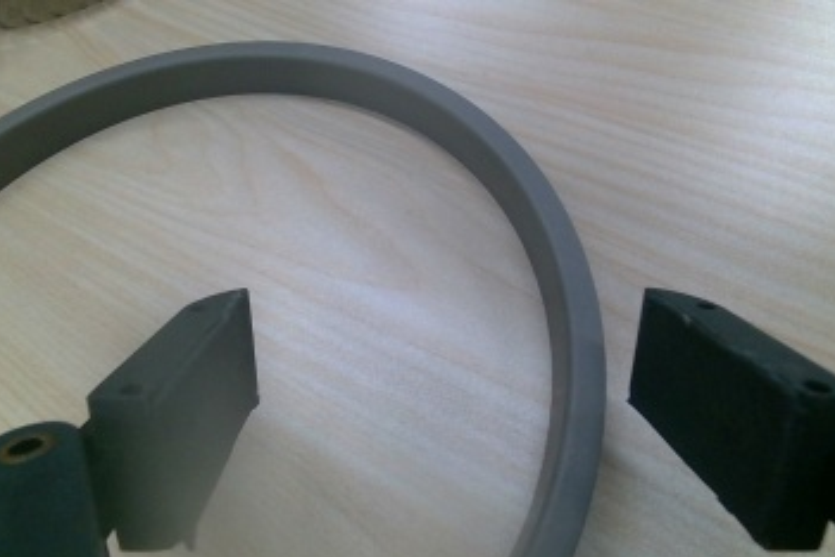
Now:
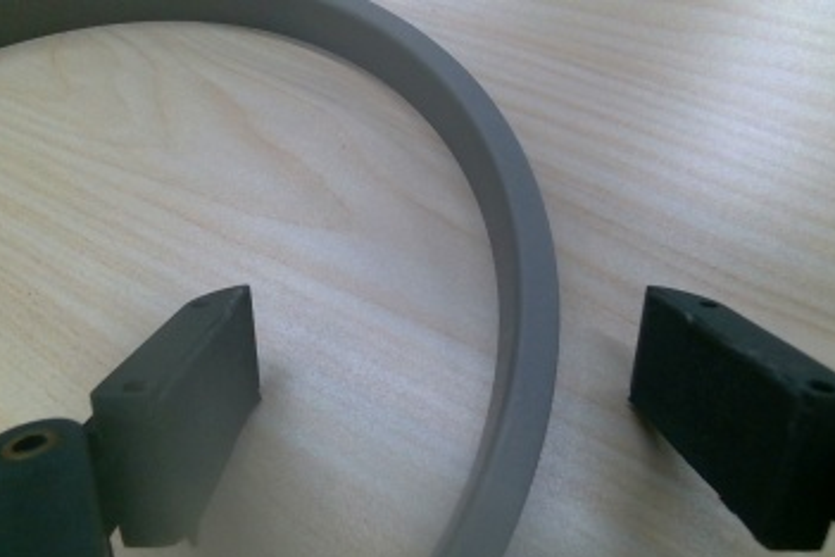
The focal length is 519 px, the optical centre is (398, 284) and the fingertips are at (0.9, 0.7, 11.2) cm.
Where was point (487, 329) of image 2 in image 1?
[542, 382]
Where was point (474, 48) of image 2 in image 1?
[523, 111]
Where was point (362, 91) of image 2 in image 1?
[423, 157]
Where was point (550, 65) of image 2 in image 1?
[594, 124]
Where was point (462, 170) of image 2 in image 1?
[515, 230]
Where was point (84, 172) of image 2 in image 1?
[188, 239]
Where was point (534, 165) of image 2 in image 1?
[580, 224]
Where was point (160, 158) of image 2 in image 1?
[250, 225]
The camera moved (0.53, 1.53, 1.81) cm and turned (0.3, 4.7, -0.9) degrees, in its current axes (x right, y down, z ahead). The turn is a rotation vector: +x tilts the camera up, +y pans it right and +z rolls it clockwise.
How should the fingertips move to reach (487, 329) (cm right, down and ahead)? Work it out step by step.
In image 1: (542, 382)
Lens distortion: small
With the camera's turn undone = (542, 382) rotated by (-0.3, -4.7, 0.9) degrees = (496, 385)
Disparity in y = 385 - 329 = 56 px
Pixels from centre = 385 - 284 = 101 px
Depth = (focal length * move down - pixels from centre * move ahead) / disparity = (519 * 1.53 - 101 * 1.81) / 56 = (794.07 - 182.81) / 56 = 611.26 / 56 = 10.9 cm
Right of the camera = (x - centre x) * depth / focal length = (487 - 398) * 10.9 / 519 = 1.9 cm
Down from the camera = (y - centre y) * depth / focal length = (329 - 284) * 10.9 / 519 = 0.9 cm
From the fingertips = (right, down, depth) - fingertips = (1.9, 0.9, 10.9) - (0.9, 0.7, 11.2) = (1.0, 0.2, -0.3) cm
Would closing now pinch that exact spot? yes
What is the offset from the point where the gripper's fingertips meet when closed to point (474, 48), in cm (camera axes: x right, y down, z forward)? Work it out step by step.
In image 1: (523, 111)
Lens distortion: small
With the camera's turn undone = (523, 111) rotated by (-0.3, -4.7, 0.9) degrees = (481, 118)
Disparity in y = 118 - 48 = 70 px
Pixels from centre = 118 - 284 = -166 px
Depth = (focal length * move down - pixels from centre * move ahead) / disparity = (519 * 1.53 - (-166) * 1.81) / 70 = (794.07 - (-300.46)) / 70 = 1094.53 / 70 = 15.6 cm
Right of the camera = (x - centre x) * depth / focal length = (474 - 398) * 15.6 / 519 = 2.3 cm
Down from the camera = (y - centre y) * depth / focal length = (48 - 284) * 15.6 / 519 = -7.1 cm
From the fingertips = (right, down, depth) - fingertips = (2.3, -7.1, 15.6) - (0.9, 0.7, 11.2) = (1.4, -7.8, 4.4) cm
Would closing now pinch that exact spot? no
